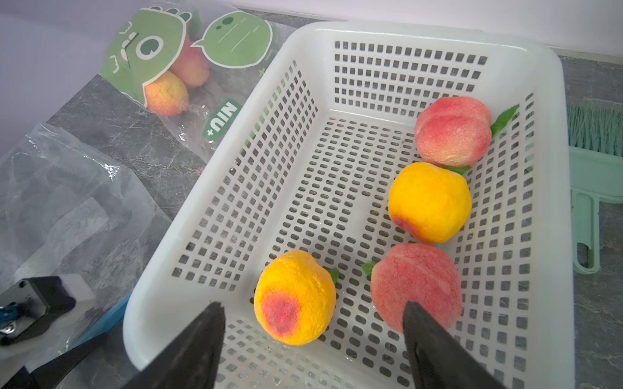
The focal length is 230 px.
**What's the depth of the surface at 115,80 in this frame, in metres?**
0.391 m

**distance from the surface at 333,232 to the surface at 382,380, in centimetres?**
13.4 cm

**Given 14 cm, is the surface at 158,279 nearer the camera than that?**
nope

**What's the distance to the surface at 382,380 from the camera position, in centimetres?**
20.9 cm

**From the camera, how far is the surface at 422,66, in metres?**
0.257 m

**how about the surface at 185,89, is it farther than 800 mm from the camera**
nope

